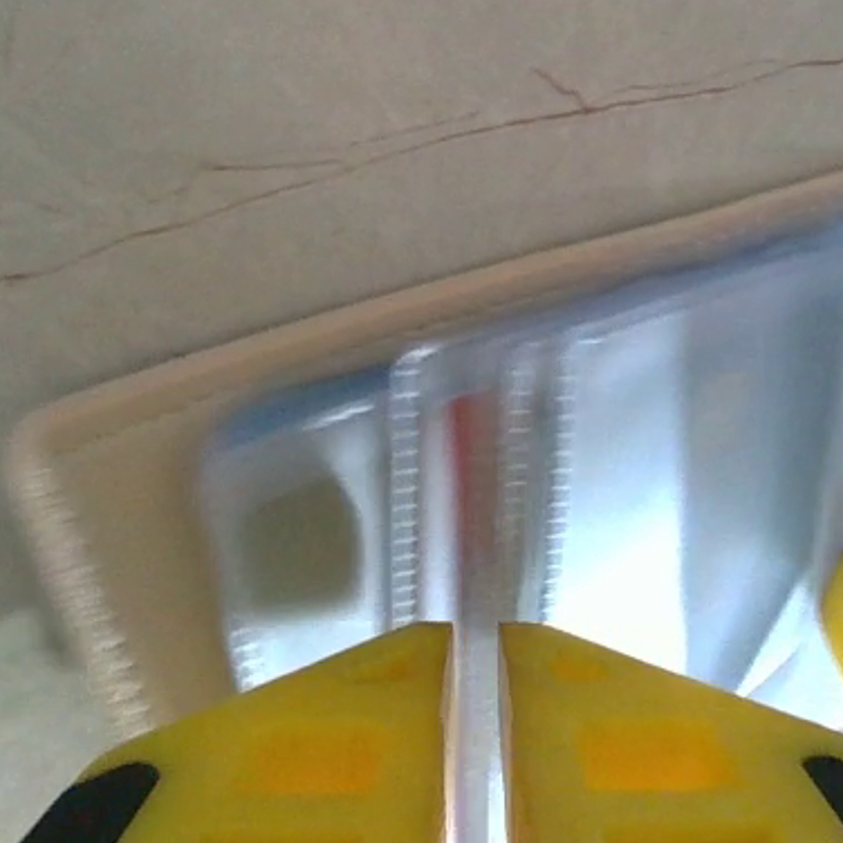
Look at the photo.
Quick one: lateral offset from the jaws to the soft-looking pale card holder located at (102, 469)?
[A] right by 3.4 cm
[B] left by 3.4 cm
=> [B] left by 3.4 cm
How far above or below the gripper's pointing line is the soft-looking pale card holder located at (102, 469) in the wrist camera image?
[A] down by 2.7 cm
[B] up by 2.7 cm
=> [B] up by 2.7 cm
